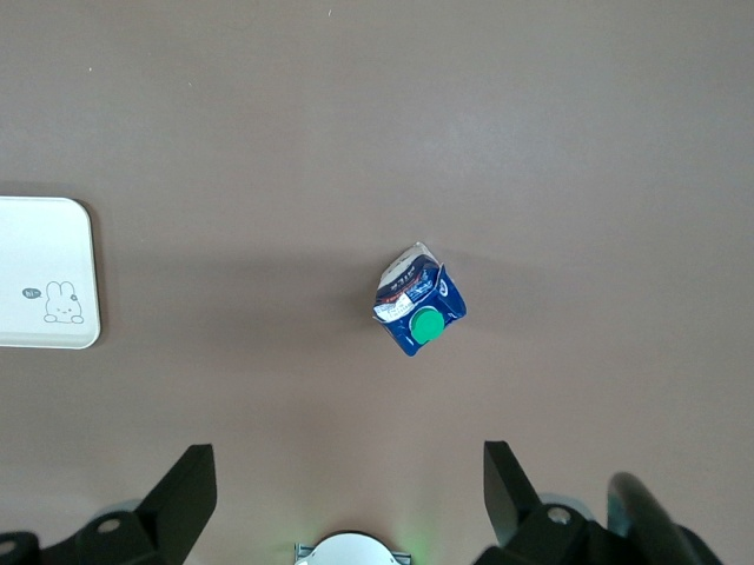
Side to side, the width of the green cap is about 3.4 cm.
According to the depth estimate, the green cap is 44.1 cm from the camera.
